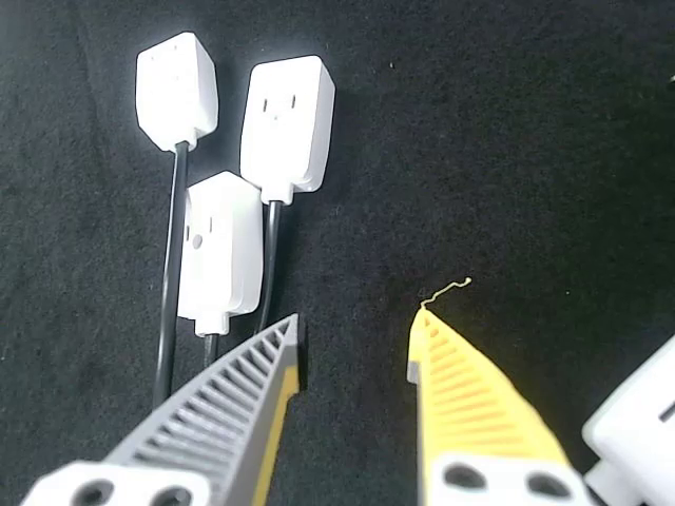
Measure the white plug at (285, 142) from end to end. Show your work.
Actual size ≈ 5.4 cm
Edges: (279, 201), (294, 59)
Size in the image = √((294 - 279)² + (201 - 59)²) = 143 px
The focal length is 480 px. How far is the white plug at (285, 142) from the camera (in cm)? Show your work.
Depth = focal length × actual size / size in the image = 480 × 5.4 / 143 = 18.1 cm
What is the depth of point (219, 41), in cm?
22.2
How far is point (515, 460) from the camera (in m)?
0.071
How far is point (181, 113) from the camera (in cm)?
18.9
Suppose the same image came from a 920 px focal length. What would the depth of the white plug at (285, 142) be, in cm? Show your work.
Depth = focal length × actual size / size in the image = 920 × 5.4 / 143 = 34.7 cm
